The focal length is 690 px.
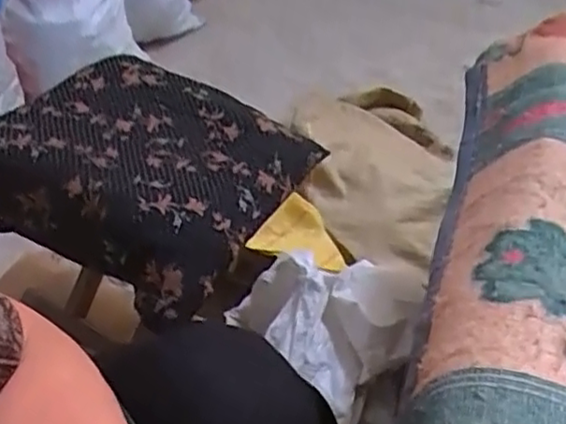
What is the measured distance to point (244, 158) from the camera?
0.81 metres

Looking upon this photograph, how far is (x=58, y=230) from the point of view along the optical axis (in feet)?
2.48

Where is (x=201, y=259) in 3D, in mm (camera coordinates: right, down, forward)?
(-84, 49, 703)

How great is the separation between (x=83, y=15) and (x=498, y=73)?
79.2 cm

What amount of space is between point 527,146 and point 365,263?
1.282 feet

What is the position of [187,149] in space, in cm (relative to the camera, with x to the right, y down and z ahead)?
(-11.4, -7.4, 81.6)

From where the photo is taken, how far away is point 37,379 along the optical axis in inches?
13.02

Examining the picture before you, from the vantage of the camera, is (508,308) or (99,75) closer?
(508,308)

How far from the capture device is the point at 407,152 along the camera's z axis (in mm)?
1218

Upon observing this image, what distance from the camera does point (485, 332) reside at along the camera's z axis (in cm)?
44.2

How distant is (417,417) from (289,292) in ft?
1.31

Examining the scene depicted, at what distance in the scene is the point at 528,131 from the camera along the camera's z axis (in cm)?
61.3

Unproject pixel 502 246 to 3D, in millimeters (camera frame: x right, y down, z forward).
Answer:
(159, 25, 498)

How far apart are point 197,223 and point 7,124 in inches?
10.87

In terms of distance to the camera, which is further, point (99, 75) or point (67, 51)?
point (67, 51)

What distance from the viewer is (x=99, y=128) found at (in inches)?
32.96

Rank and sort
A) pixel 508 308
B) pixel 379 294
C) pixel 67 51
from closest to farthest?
pixel 508 308 < pixel 379 294 < pixel 67 51

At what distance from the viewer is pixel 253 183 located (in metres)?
0.78

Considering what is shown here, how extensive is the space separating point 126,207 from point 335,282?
26.6cm

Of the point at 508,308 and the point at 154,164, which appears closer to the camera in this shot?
the point at 508,308

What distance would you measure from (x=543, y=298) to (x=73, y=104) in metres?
0.62

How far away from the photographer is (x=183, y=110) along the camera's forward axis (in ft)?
2.84

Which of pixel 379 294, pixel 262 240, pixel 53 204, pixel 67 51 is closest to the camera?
pixel 53 204
